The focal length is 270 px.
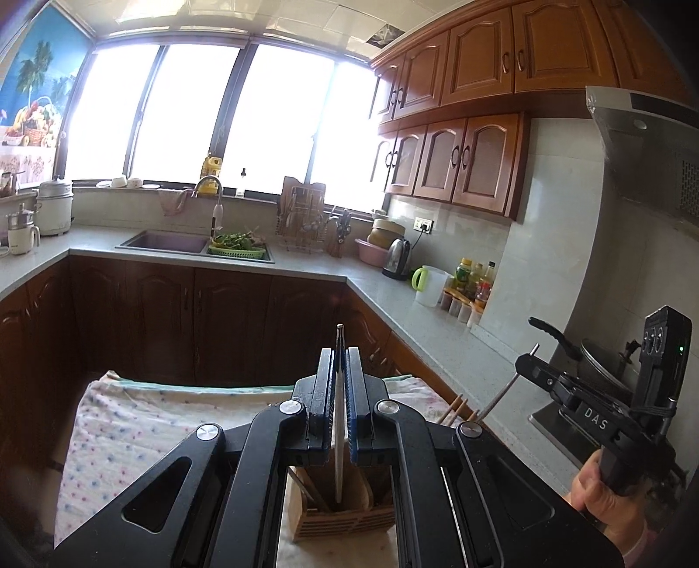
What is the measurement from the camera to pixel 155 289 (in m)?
1.027

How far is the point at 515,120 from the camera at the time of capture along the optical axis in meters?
0.692

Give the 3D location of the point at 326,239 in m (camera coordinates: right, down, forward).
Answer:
(-0.060, -0.293, 1.649)

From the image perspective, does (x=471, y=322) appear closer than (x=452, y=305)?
Yes

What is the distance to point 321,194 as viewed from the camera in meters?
1.552

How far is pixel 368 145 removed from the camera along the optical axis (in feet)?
5.864

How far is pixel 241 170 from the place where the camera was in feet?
5.139

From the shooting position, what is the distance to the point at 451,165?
1.037m

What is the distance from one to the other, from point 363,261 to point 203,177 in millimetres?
1117

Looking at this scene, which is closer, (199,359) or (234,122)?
(199,359)

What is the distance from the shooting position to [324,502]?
0.730ft

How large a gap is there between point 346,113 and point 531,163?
57.36 inches

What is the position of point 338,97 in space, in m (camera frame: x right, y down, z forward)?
(0.015, -1.403, 1.649)

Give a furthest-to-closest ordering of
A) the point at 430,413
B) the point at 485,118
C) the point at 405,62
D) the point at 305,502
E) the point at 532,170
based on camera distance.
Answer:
the point at 405,62, the point at 485,118, the point at 532,170, the point at 430,413, the point at 305,502

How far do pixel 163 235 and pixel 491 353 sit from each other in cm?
172.0

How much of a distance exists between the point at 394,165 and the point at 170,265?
1.327 metres

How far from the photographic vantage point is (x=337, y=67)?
1.534 m

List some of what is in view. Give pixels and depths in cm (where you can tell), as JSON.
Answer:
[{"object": "holder", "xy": [337, 511], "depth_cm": 21.4}, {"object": "stove pan", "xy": [603, 353]}, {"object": "pale chopstick", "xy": [339, 454]}]
